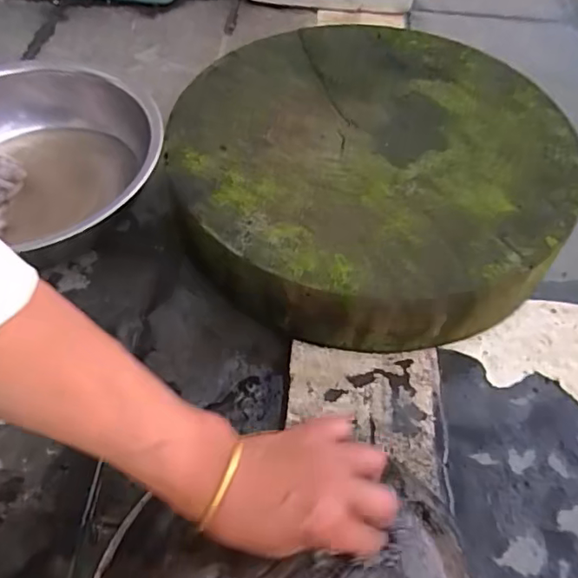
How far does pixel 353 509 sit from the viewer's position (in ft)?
1.123

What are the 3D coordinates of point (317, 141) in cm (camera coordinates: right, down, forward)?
(3.3, -17.1, 65.7)

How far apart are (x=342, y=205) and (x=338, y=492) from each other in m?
0.330

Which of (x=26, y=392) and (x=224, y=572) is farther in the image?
(x=224, y=572)

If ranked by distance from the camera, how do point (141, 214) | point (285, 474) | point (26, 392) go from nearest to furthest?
point (26, 392) < point (285, 474) < point (141, 214)

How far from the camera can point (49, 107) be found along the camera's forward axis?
2.312 ft

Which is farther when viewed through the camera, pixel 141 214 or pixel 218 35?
pixel 218 35

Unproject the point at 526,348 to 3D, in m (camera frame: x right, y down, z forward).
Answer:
(0.248, 0.062, 0.595)

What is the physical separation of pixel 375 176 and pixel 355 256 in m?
0.124

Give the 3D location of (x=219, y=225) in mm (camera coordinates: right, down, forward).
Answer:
(-69, -63, 555)

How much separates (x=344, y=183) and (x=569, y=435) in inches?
13.14

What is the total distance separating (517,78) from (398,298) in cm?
41.0

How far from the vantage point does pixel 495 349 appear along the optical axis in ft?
1.948

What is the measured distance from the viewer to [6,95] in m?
0.708

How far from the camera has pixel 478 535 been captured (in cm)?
48.5

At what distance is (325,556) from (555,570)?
225 mm

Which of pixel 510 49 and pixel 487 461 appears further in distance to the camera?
pixel 510 49

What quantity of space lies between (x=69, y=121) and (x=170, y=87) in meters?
0.212

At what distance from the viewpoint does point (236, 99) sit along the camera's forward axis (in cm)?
69.0

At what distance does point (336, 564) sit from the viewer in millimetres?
376

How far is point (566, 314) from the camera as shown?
2.049 feet

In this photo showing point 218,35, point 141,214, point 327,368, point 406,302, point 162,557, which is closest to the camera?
point 162,557

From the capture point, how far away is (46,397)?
28.7 cm
